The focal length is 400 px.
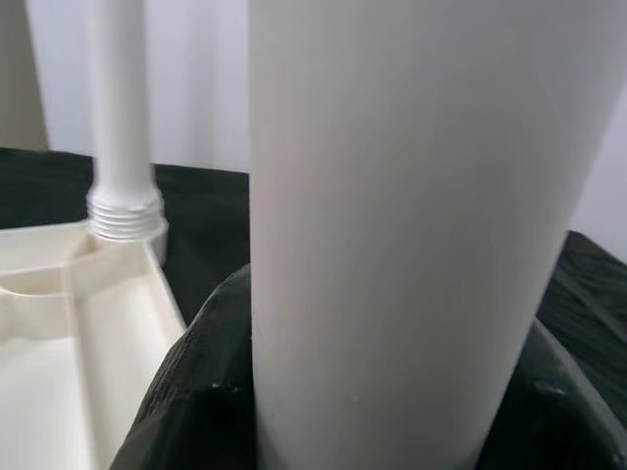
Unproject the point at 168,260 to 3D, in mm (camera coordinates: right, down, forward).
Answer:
(-159, 34, 436)

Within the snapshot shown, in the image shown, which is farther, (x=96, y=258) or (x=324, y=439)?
(x=96, y=258)

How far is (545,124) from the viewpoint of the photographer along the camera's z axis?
46 mm

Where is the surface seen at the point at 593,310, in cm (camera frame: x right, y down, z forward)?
(31.3, 9.1, 44.0)

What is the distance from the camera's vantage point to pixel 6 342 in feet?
0.99

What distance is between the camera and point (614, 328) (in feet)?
1.36

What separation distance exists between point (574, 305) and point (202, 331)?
50.2 cm

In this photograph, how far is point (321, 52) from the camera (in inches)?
1.82

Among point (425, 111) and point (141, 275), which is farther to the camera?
point (141, 275)

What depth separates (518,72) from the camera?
43 millimetres

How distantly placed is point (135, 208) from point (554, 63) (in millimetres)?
392

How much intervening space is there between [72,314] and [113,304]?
0.181ft

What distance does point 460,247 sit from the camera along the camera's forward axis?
0.171 ft

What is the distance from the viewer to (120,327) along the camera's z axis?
33.7 cm

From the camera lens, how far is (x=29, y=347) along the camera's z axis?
30.2 cm

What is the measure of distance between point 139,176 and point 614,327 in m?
0.51
